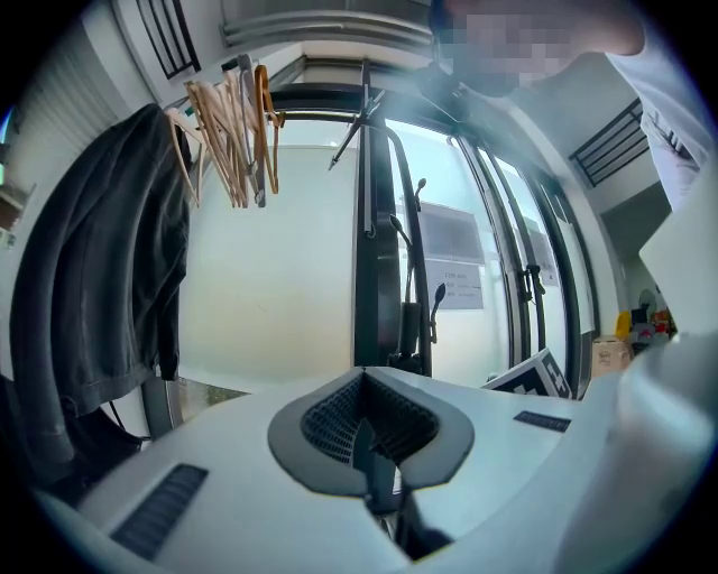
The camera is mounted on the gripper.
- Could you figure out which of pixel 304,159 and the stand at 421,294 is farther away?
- pixel 304,159
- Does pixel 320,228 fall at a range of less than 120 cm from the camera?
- yes
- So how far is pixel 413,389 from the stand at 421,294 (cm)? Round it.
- approx. 24 cm
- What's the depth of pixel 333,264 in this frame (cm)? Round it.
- approx. 63 cm
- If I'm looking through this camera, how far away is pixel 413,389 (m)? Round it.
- approx. 0.07 m
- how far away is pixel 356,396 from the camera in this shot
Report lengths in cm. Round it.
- approx. 9 cm
